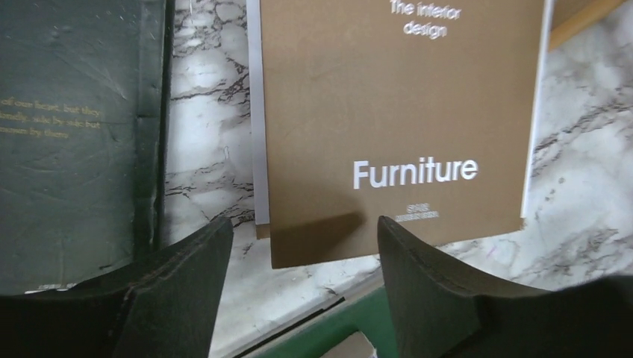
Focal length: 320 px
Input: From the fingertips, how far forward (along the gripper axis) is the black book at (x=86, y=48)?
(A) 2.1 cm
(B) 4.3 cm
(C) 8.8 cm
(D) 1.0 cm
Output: B
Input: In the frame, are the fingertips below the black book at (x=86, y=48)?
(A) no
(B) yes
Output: B
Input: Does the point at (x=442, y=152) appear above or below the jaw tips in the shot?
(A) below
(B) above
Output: B
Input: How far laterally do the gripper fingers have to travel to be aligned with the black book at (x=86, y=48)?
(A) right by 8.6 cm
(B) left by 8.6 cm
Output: B
